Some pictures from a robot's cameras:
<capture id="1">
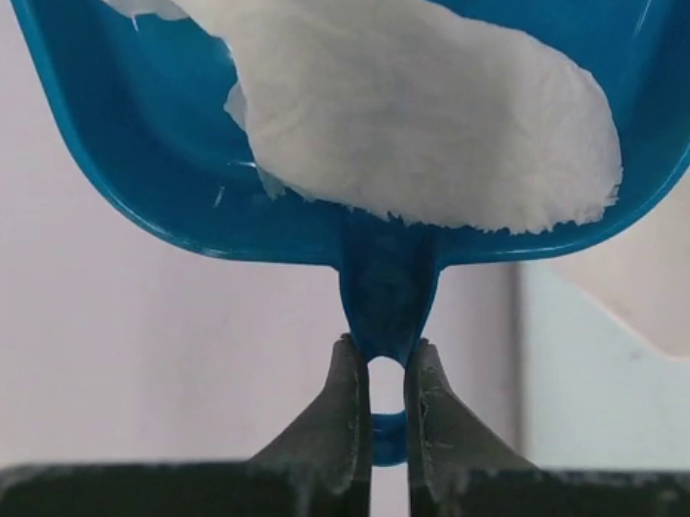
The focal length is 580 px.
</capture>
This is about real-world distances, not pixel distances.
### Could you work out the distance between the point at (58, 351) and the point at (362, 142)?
42.1 cm.

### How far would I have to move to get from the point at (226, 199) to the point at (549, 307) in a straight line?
45.3 cm.

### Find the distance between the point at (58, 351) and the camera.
46.0 cm.

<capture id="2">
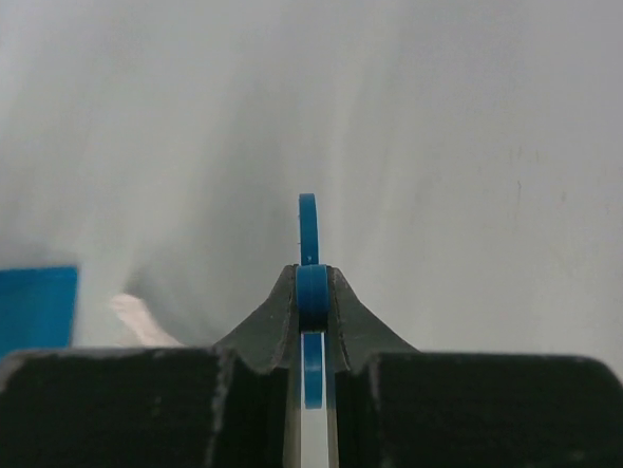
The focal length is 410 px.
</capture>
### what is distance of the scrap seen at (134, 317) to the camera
31.8 cm.

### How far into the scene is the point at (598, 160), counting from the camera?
33.2 cm.

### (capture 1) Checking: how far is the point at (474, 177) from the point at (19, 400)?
44.8 cm.

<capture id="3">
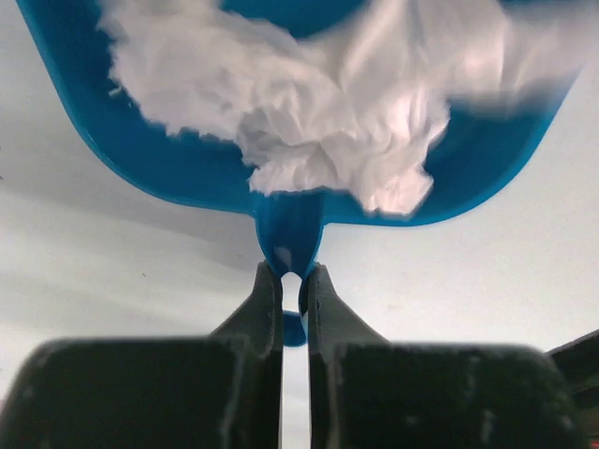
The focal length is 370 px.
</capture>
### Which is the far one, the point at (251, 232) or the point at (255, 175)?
The point at (251, 232).

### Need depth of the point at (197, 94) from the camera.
10.4 cm.

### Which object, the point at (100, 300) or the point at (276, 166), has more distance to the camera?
The point at (100, 300).

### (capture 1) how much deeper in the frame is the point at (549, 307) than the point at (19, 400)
6.8 cm.

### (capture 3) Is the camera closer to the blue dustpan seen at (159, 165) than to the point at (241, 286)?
Yep.

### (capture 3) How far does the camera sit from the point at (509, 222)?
13.2 cm.

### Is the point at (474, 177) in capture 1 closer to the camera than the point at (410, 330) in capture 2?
Yep.

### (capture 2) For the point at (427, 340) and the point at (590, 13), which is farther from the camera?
The point at (590, 13).

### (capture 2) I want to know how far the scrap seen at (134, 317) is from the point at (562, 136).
37.7 cm.

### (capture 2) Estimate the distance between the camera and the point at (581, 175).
33.0 cm.

